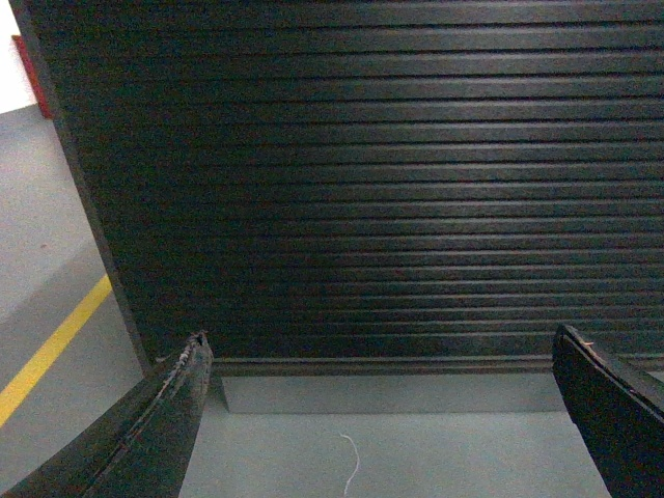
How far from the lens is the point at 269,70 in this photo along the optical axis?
41.1 cm

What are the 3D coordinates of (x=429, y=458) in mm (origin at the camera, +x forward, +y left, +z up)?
(645, -135, -310)

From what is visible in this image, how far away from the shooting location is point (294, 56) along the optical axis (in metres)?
0.405

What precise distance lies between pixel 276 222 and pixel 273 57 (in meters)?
0.180

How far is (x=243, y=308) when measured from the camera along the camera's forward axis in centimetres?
56.7

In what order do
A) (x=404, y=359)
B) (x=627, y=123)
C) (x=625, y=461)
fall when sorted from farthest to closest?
(x=404, y=359), (x=627, y=123), (x=625, y=461)

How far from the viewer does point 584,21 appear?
38.8 centimetres

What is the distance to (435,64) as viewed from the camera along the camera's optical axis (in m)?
0.408

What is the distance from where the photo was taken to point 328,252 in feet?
1.712

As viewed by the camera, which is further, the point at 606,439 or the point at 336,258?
the point at 336,258

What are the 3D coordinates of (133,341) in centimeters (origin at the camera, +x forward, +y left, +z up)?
(61.1, 30.6, -12.2)

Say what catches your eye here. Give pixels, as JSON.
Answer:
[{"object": "thread", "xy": [357, 462]}]

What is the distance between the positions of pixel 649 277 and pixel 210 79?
0.577m

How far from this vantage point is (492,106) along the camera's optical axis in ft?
1.409

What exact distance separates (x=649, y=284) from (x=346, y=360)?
41.8 centimetres

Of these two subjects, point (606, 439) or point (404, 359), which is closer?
point (606, 439)

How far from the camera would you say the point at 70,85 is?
420mm

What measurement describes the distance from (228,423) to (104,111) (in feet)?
1.700
